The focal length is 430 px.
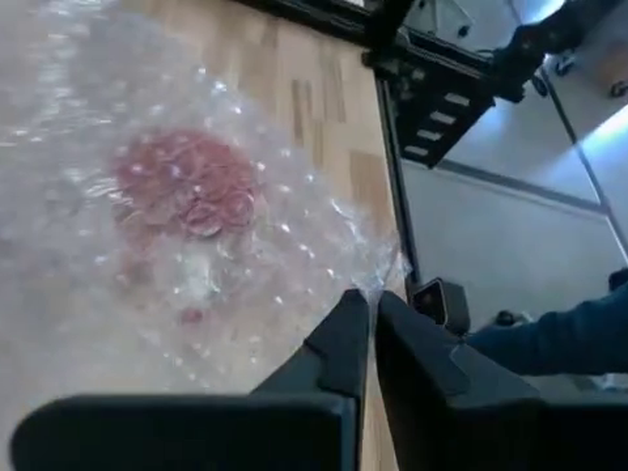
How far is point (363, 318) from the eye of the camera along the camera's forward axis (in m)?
0.085

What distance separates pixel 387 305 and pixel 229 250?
286 mm

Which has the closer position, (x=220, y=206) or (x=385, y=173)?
(x=220, y=206)

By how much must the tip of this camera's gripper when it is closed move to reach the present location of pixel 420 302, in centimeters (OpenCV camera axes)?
(8.3, 4.2, 27.5)

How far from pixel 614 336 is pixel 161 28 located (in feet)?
2.907

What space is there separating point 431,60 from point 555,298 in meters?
1.386

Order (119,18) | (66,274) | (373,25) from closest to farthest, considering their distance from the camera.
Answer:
(66,274) → (119,18) → (373,25)

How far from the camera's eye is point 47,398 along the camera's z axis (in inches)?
10.61

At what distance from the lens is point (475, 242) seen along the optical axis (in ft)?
5.423

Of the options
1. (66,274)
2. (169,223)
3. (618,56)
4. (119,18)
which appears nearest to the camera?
(66,274)

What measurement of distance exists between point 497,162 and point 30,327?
2075 millimetres

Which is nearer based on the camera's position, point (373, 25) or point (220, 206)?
point (220, 206)

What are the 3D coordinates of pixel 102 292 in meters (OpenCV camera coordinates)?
(-0.153, 0.042, 0.314)

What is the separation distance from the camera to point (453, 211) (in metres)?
1.706

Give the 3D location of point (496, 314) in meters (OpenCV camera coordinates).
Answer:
(0.657, 0.285, 1.484)

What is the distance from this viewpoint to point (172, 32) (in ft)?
1.596

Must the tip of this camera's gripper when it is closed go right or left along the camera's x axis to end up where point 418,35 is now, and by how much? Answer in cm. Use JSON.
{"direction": "right", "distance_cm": 14.2}

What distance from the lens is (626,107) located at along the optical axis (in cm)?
275.8

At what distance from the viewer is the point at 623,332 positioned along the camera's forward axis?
2.427 ft

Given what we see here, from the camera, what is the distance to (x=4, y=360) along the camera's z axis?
27.2 centimetres

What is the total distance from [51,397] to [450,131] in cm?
67.2

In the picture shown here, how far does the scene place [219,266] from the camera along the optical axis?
35.6 cm

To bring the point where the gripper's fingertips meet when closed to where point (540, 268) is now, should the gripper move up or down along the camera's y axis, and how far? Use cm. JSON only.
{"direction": "down", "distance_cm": 11.9}

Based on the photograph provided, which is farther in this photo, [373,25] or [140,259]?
[373,25]

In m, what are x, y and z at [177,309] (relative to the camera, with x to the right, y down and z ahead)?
(-0.104, 0.056, 0.327)

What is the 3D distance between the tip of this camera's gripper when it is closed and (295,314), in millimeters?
255

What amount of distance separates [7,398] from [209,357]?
0.122 metres
